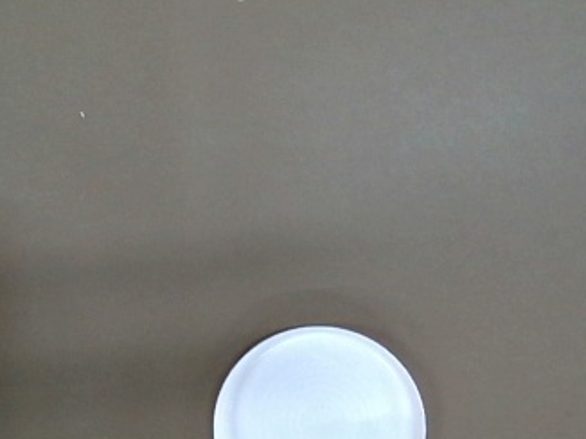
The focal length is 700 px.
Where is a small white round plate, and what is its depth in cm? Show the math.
Pixel: (319, 400)
Edges: (214, 428), (425, 428)
Size in pixels = 425 - 214 = 211 px
Real size: about 18.3 cm
Depth = focal length * real size / size in pixels = 700 * 18.3 / 211 = 60.7 cm
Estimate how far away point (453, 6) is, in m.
0.58
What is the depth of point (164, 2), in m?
0.58
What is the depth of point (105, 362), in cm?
61.6
